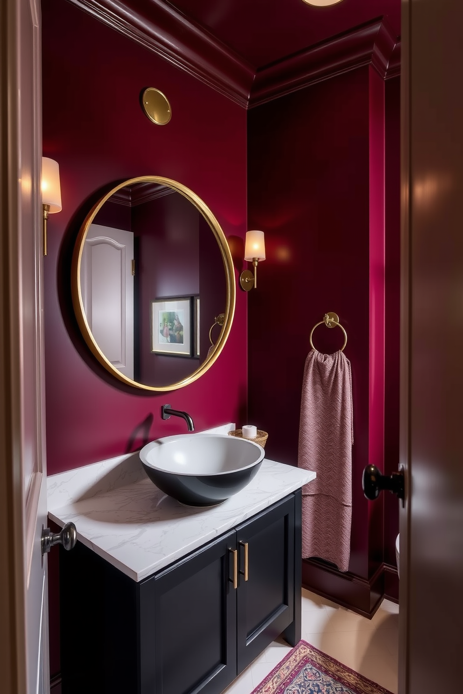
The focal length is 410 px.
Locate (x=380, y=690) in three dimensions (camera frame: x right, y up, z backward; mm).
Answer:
(541, -1254, -1497)

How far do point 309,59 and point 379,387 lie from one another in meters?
1.61

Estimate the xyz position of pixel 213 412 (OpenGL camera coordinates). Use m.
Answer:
(-0.09, -0.33, -2.07)

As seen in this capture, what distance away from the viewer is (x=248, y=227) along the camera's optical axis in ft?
7.57

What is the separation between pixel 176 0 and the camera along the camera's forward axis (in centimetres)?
162

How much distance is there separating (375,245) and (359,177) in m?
0.32

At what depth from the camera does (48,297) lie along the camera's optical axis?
1.41 meters

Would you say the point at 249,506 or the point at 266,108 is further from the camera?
the point at 266,108

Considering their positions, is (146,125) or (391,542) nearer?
(146,125)

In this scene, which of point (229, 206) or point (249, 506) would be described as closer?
point (249, 506)

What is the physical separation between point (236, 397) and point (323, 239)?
937 mm

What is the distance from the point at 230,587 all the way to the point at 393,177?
193 centimetres

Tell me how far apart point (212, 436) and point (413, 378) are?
121 cm

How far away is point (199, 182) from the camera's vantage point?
1974 millimetres

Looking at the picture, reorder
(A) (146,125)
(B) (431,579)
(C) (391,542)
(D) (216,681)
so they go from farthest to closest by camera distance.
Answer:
(C) (391,542), (A) (146,125), (D) (216,681), (B) (431,579)

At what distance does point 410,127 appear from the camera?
2.30 ft

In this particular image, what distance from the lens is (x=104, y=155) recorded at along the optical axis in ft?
5.16

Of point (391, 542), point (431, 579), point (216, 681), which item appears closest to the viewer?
point (431, 579)

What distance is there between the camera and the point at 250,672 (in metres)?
1.60

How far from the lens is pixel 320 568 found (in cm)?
207

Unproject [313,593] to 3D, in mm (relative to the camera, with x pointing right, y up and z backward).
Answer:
(416, -1255, -2088)

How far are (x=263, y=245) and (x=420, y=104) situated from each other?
150 centimetres

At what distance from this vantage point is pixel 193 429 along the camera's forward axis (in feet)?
6.28
